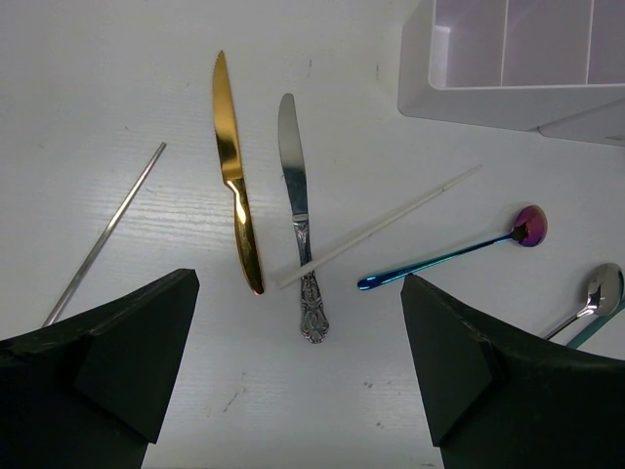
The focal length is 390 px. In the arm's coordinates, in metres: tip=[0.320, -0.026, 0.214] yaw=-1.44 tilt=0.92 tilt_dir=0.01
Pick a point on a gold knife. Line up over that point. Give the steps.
Gold knife: at (229, 149)
Going straight down, the gripper lands at: (272, 262)
Gap right in the picture ≈ -0.039 m
Gap up in the picture ≈ 0.101 m
Picture right, in the arm's axes = (cos(yaw), sin(yaw)) = (cos(-1.44), sin(-1.44)) = (0.130, -0.991)
Picture up, in the arm's axes = (-sin(yaw), cos(yaw)) = (0.991, 0.130)
Move = gap right · picture right + gap up · picture up = -0.039 · (0.130, -0.991) + 0.101 · (0.991, 0.130) = (0.095, 0.052) m
New position = tip + move = (0.320, -0.026) + (0.095, 0.052) = (0.415, 0.026) m
Distance to move = √(0.095² + 0.052²) = 0.108 m
Lined up before moving (within 0.02 m)? 0.108 ≥ 0.02, so no
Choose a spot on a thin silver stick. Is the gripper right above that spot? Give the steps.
Thin silver stick: at (88, 263)
Going straight down, the gripper lands at: (272, 262)
Gap right in the picture ≈ -0.156 m
Gap up in the picture ≈ -0.001 m
Picture right, in the arm's axes = (cos(yaw), sin(yaw)) = (cos(-1.44), sin(-1.44)) = (0.130, -0.991)
Picture up, in the arm's axes = (-sin(yaw), cos(yaw)) = (0.991, 0.130)
Move = gap right · picture right + gap up · picture up = -0.156 · (0.130, -0.991) + (-0.001) · (0.991, 0.130) = (-0.021, 0.154) m
New position = tip + move = (0.320, -0.026) + (-0.021, 0.154) = (0.299, 0.128) m
Distance to move = √((-0.021)² + 0.154²) = 0.155 m
Lined up (within 0.02 m)? 0.155 ≥ 0.02, so no
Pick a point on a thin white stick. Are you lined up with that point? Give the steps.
Thin white stick: at (439, 190)
Going straight down, the gripper lands at: (272, 262)
Gap right in the picture ≈ 0.161 m
Gap up in the picture ≈ 0.071 m
Picture right, in the arm's axes = (cos(yaw), sin(yaw)) = (cos(-1.44), sin(-1.44)) = (0.130, -0.991)
Picture up, in the arm's axes = (-sin(yaw), cos(yaw)) = (0.991, 0.130)
Move = gap right · picture right + gap up · picture up = 0.161 · (0.130, -0.991) + 0.071 · (0.991, 0.130) = (0.091, -0.150) m
New position = tip + move = (0.320, -0.026) + (0.091, -0.150) = (0.411, -0.176) m
Distance to move = √(0.091² + (-0.150)²) = 0.175 m
Lined up (within 0.02 m)? 0.175 ≥ 0.02, so no
